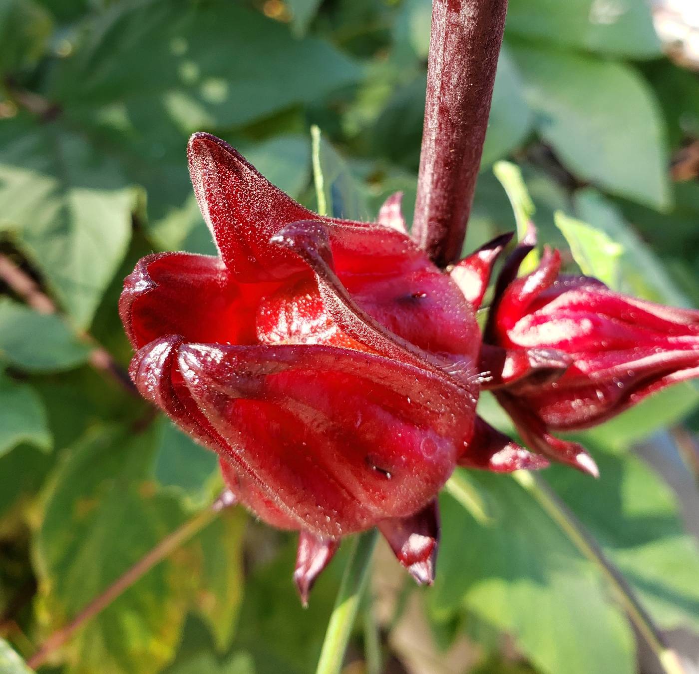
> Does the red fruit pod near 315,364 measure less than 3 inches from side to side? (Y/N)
Y
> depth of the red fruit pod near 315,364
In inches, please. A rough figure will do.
4
